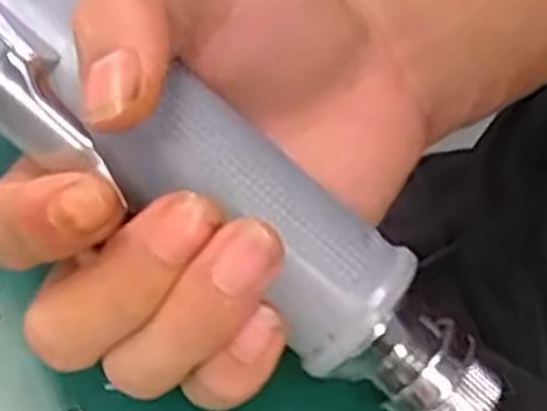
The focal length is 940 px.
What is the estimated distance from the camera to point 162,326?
0.180 meters

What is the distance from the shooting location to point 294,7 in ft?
0.755

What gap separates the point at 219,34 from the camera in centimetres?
21.4

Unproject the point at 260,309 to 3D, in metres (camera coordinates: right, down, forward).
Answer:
(-0.003, 0.020, 0.180)

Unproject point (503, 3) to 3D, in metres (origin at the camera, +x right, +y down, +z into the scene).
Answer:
(0.073, -0.065, 0.314)

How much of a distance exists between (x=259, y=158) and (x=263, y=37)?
32mm

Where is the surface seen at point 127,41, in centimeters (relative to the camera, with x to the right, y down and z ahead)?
(-2.9, -3.2, 18.2)

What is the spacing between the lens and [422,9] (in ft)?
0.912

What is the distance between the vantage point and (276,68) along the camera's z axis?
0.751 feet

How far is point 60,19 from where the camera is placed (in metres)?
0.201

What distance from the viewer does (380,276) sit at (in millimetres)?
205

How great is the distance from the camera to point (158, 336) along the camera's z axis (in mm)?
182

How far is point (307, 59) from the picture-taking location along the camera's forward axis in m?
0.234

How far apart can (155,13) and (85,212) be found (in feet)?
0.156
